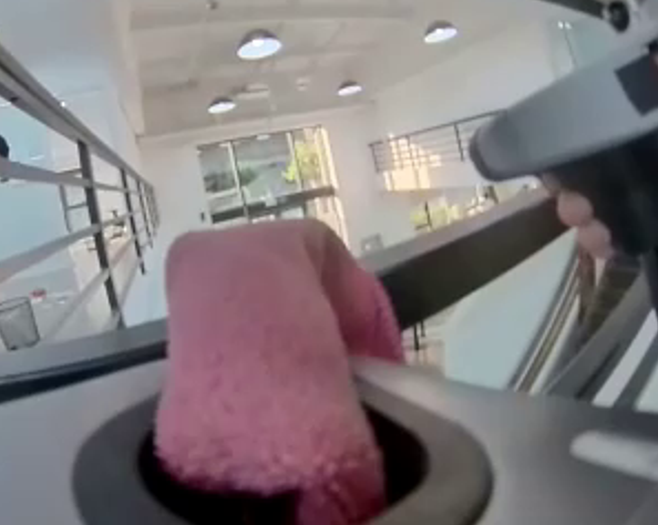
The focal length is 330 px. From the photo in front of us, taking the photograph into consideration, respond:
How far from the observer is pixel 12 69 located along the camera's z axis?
1.221 ft

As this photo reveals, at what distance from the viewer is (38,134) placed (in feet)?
9.85

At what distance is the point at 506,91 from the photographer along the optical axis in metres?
5.12

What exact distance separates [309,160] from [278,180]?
2.607ft

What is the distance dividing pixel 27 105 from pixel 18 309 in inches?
52.53

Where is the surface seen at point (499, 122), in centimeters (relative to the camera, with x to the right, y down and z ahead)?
(7.0, -5.2, 12.2)

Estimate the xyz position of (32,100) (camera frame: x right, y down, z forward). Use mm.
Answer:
(-648, -329, 492)

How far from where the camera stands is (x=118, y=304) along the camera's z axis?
115.2 centimetres

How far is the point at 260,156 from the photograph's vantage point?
21.757 feet

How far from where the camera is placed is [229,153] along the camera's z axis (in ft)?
21.22

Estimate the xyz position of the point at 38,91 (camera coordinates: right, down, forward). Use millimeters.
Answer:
(-658, -364, 512)

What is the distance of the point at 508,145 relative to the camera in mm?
124

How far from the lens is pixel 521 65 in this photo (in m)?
4.80

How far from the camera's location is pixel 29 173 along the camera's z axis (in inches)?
20.08
